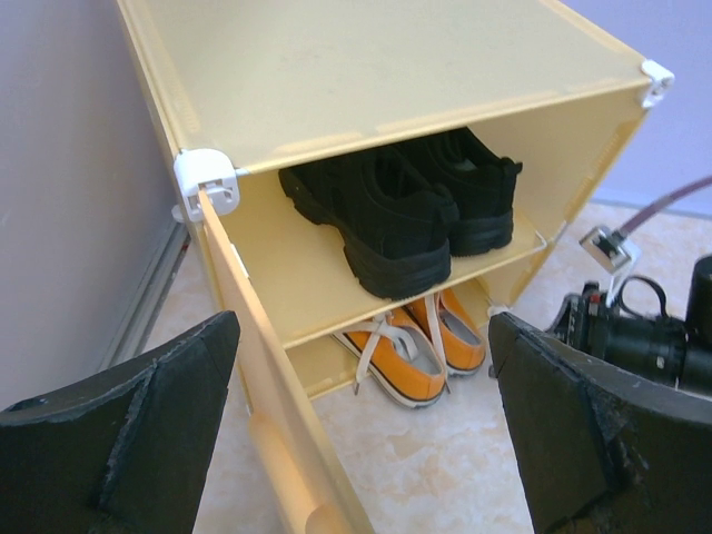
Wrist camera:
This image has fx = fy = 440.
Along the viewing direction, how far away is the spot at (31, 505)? approx. 6.5 centimetres
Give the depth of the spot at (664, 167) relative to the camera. approx. 74.4 centimetres
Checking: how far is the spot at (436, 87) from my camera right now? approx. 28.7 centimetres
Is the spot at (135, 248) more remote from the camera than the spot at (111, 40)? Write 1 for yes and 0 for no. 1
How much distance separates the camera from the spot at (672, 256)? approx. 71.5 centimetres
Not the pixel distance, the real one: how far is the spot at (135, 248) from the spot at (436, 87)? approx. 50.4 centimetres
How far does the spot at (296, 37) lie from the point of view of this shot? approx. 30.9 centimetres
